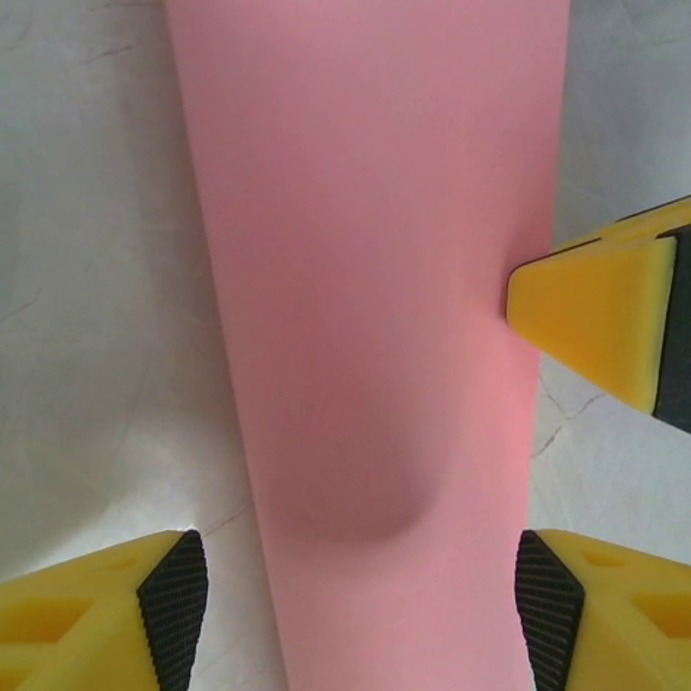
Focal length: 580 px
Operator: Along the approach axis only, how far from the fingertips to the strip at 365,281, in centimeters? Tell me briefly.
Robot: About 4.9 cm along the axis.
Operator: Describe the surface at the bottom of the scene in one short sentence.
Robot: It is a pale grey, marble-like surface.
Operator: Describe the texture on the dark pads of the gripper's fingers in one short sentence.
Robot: The black pads are covered in fine ridges.
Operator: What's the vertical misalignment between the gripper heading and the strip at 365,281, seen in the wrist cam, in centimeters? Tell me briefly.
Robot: 2.9 cm up in the wrist view.
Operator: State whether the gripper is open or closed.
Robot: It is open.
